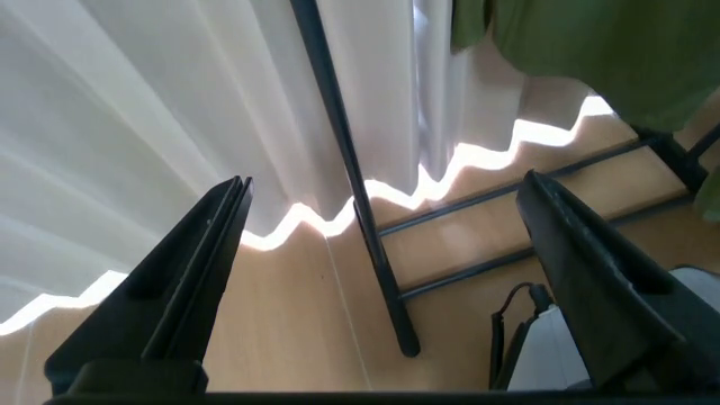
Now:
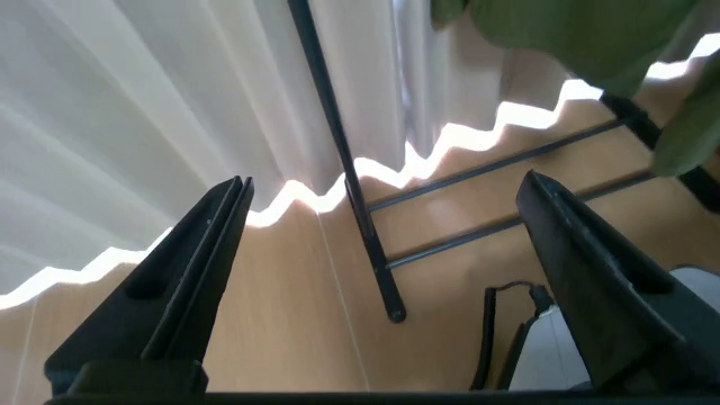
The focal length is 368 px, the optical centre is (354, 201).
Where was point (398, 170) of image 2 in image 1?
[410, 193]
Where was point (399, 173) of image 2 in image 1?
[411, 196]
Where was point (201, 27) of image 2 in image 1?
[204, 56]
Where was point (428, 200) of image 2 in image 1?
[441, 225]
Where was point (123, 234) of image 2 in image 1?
[120, 257]
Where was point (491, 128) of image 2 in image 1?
[507, 148]
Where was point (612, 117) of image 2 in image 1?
[634, 136]
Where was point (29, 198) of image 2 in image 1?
[22, 229]
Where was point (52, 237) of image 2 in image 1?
[47, 265]
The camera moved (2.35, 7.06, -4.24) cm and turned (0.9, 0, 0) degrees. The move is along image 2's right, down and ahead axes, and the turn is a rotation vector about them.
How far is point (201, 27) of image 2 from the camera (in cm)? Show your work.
Match in image 1: (204, 56)
Lens distortion: small
With the camera's turn undone = (204, 56) rotated by (-0.9, 0, 0) degrees = (205, 63)
Shift in y = 63 - 27 = 36 px
Pixels from centre = 63 - 201 = -138 px
Depth = (focal length * move down - pixels from centre * move ahead) / shift = (368 * 7.06 - (-138) * (-4.24)) / 36 = (2598.08 - 585.12) / 36 = 2012.96 / 36 = 55.9 cm
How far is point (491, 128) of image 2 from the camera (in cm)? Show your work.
Match in image 1: (507, 148)
Lens distortion: small
With the camera's turn undone = (507, 148) rotated by (-0.9, 0, 0) degrees = (507, 154)
Shift in y = 154 - 128 = 26 px
Pixels from centre = 154 - 201 = -47 px
Depth = (focal length * move down - pixels from centre * move ahead) / shift = (368 * 7.06 - (-47) * (-4.24)) / 26 = (2598.08 - 199.28) / 26 = 2398.8 / 26 = 92.3 cm
